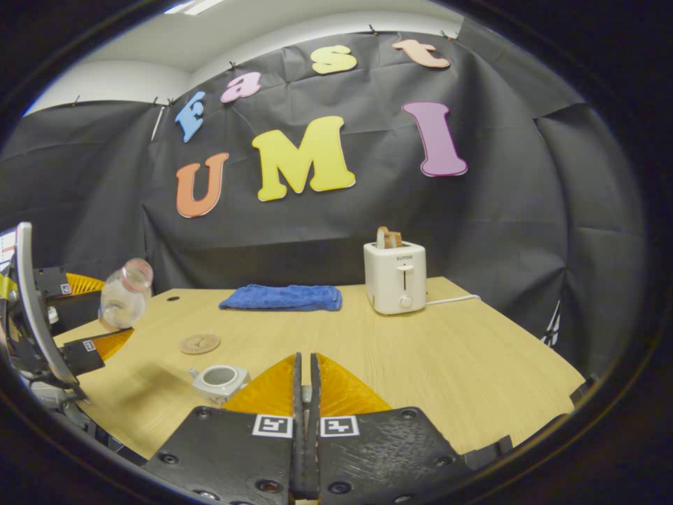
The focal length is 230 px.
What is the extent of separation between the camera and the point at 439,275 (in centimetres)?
69.2

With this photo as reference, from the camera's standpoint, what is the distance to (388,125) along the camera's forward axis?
61.3 centimetres

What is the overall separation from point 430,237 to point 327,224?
33.4 centimetres

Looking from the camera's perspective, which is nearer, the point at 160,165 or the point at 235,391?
the point at 235,391

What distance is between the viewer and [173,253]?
34.53 inches

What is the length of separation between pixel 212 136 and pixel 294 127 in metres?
0.454

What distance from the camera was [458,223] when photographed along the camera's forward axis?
619mm

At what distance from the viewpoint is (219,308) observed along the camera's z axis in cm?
58.8

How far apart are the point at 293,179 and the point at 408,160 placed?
394 mm

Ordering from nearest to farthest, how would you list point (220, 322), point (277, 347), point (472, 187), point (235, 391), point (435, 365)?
1. point (235, 391)
2. point (435, 365)
3. point (277, 347)
4. point (220, 322)
5. point (472, 187)

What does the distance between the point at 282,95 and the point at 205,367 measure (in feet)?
3.537

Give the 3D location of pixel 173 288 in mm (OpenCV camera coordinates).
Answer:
(-836, 209, 913)

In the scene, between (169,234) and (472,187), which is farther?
(169,234)

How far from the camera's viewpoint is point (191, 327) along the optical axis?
17.50 inches

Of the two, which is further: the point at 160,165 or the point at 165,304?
the point at 160,165

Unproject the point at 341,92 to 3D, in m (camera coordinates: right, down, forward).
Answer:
(0.042, -0.697, 0.649)

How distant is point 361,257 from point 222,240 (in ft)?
1.777

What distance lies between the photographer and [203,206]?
0.825 meters

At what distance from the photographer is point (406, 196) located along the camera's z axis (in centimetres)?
64.0

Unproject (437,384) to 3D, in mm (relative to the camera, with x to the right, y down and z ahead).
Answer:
(142, 196, 227)

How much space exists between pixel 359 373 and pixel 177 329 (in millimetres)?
464

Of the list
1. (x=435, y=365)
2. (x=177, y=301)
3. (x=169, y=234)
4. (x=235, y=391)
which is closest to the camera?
(x=235, y=391)

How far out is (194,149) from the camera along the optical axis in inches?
32.99
